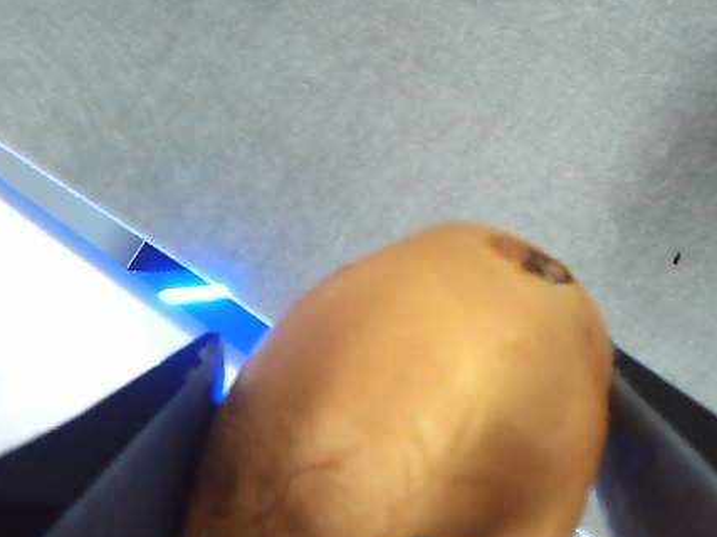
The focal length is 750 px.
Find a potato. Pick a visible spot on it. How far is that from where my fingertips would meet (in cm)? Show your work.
Where the fingertips would meet: at (415, 385), depth ≈ 12.3 cm
Potato: at (423, 400), depth ≈ 9.3 cm
Forward = object depth − fingertip depth = 9.3 − 12.3 = -3.0 cm
Right of the fingertips ≈ 0.1 cm
Down from the fingertips ≈ -0.5 cm
Distance = √(forward² + right² + down²) = √((-3.0)² + 0.1² + (-0.5)²) = 3.0 cm
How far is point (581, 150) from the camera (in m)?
0.348
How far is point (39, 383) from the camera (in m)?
0.388
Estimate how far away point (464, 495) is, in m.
0.090
